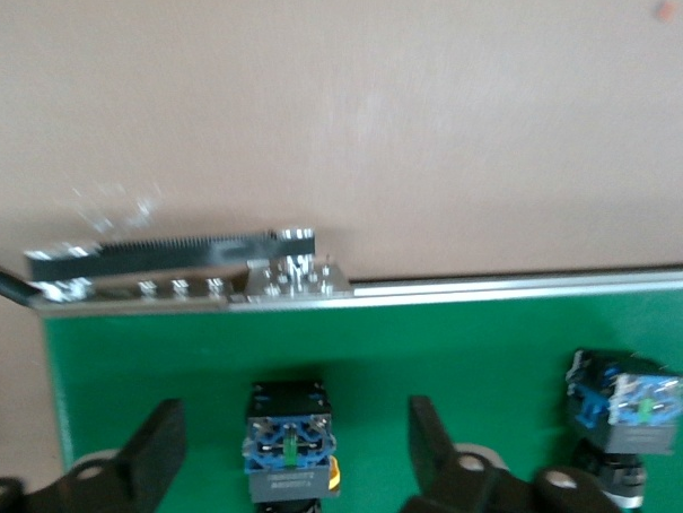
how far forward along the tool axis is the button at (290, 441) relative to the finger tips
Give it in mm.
11
